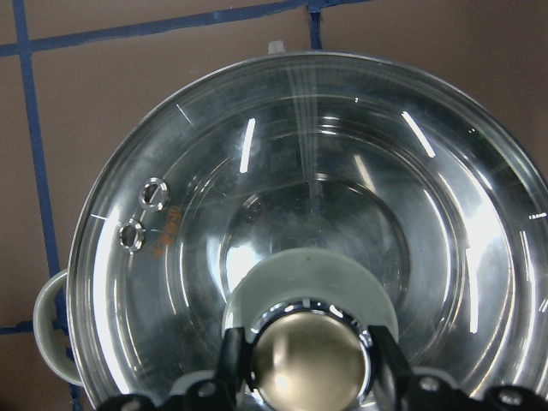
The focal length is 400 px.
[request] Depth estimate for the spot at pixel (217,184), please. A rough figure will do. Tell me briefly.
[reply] Roughly 10 inches.
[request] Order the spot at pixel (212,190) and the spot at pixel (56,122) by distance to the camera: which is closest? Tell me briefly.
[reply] Pretty sure it's the spot at pixel (212,190).
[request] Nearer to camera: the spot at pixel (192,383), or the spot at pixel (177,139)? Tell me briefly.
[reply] The spot at pixel (192,383) is closer to the camera.
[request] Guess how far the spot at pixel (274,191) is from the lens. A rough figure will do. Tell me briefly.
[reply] Its depth is about 11 inches.
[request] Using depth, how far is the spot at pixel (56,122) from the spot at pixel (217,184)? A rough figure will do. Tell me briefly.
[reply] I'd say 7 inches.
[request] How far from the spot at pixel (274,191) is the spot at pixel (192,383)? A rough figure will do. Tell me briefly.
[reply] ~7 inches
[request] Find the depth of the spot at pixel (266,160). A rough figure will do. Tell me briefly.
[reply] It's roughly 10 inches from the lens.
